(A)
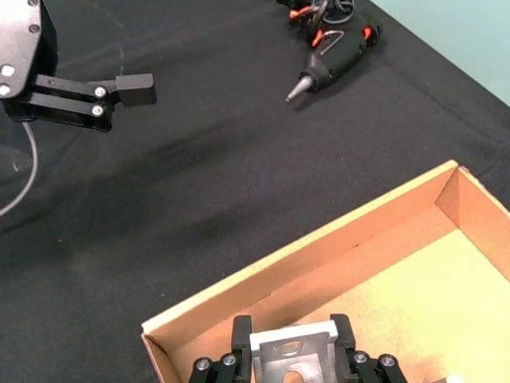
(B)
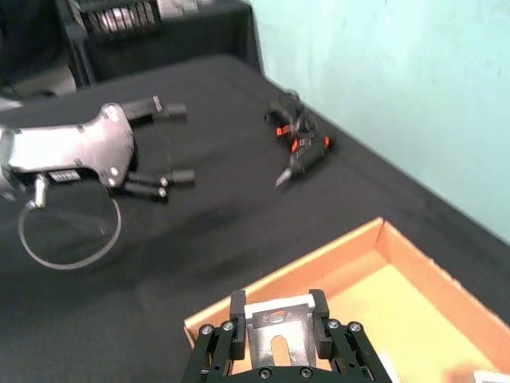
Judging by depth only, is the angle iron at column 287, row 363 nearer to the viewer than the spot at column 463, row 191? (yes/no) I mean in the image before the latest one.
yes
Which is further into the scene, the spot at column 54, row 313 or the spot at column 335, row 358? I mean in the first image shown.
the spot at column 54, row 313
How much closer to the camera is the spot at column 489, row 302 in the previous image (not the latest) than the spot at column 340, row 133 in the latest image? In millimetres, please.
247 millimeters
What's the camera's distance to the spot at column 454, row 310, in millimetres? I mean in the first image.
224 millimeters
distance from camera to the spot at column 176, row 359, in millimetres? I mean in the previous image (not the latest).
212 millimeters
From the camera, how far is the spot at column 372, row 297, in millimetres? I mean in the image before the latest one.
229 millimeters
